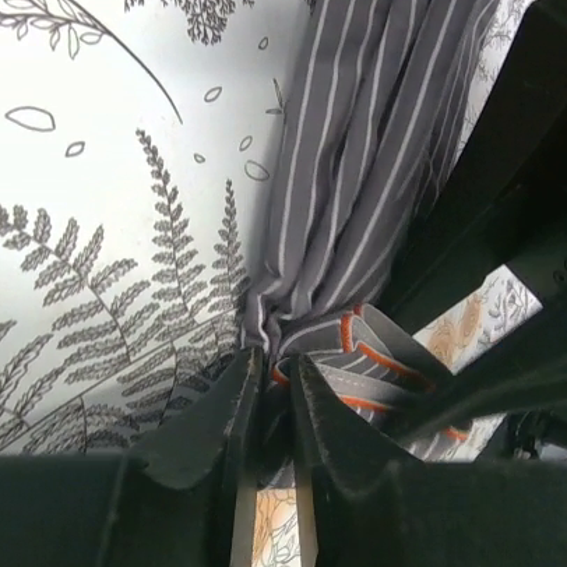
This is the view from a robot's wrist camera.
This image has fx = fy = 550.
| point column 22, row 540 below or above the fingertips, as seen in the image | Below |
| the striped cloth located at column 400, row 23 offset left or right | Right by 0.031 m |
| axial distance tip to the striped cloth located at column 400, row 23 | 0.055 m |
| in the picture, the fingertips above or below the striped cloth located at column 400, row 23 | Below |
